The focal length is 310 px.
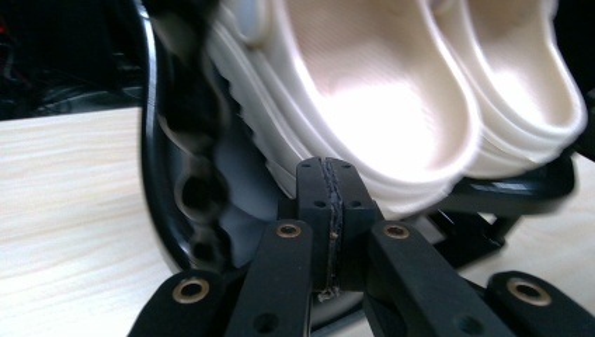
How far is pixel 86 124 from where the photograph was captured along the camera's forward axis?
0.373 meters

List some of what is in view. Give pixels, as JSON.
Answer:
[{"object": "clogs", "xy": [365, 90]}]

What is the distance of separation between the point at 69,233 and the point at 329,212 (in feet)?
0.869

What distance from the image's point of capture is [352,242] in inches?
3.12

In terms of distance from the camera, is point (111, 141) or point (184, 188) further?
point (111, 141)

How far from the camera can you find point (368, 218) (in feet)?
0.257

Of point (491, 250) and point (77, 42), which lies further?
point (77, 42)

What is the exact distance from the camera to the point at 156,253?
24.5 centimetres

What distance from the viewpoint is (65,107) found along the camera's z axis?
1.476 m

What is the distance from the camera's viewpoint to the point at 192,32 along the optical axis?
0.066 m

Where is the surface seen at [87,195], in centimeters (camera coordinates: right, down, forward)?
(-19.7, 2.5, 28.4)

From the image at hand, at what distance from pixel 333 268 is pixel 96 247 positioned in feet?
0.781

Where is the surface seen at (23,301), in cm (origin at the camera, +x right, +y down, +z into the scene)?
(-18.7, 9.0, 20.7)

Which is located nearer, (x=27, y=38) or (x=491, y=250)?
(x=491, y=250)

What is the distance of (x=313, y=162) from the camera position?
0.102m

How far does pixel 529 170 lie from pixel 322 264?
7.16 inches

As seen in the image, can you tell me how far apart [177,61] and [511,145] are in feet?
0.553

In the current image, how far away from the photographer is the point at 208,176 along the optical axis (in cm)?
9.3
